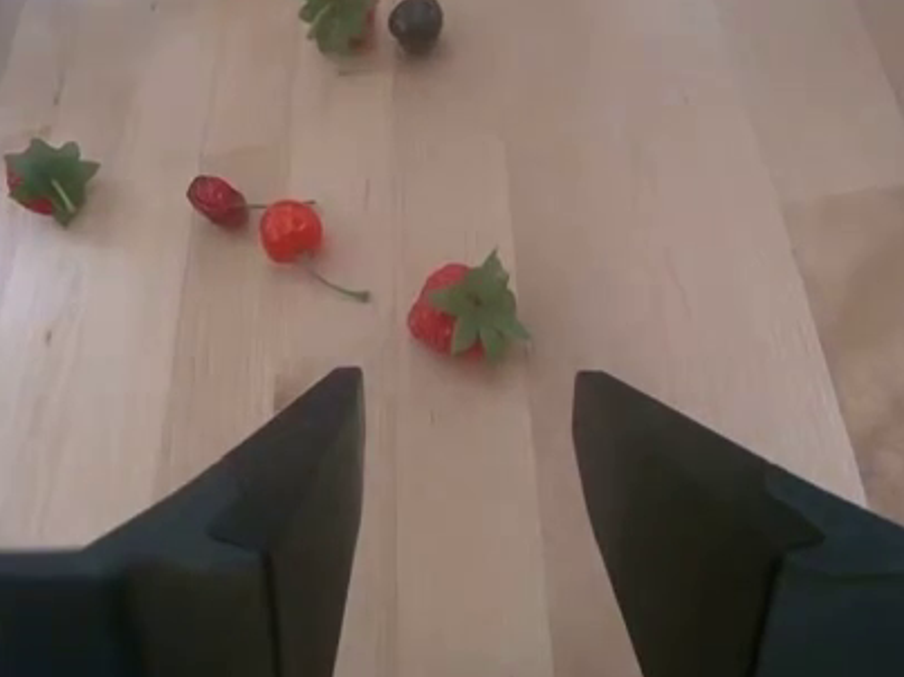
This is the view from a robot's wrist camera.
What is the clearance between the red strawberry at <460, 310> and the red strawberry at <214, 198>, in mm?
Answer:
around 98mm
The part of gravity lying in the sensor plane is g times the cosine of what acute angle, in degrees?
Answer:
around 64°
